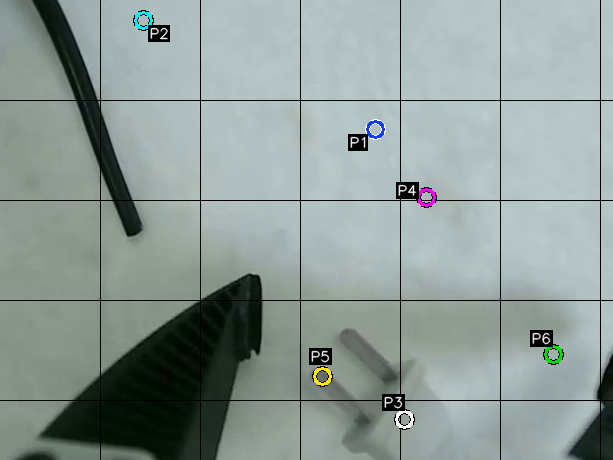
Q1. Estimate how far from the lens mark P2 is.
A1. 0.118 m

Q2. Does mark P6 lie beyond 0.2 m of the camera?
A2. no

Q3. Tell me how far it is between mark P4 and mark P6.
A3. 0.048 m

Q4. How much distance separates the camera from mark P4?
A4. 0.122 m

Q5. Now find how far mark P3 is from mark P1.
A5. 0.063 m

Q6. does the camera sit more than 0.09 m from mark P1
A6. yes

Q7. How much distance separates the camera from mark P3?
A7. 0.112 m

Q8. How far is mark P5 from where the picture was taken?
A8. 0.131 m

